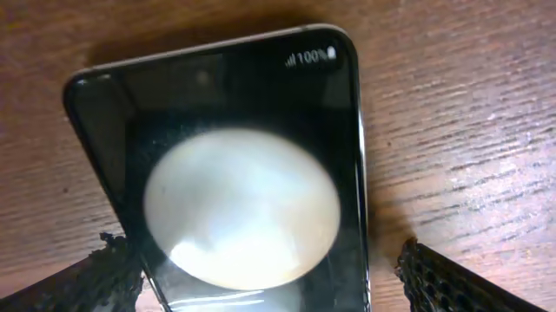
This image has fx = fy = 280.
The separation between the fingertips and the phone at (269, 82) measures 5.9cm.
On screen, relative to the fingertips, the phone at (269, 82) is higher.
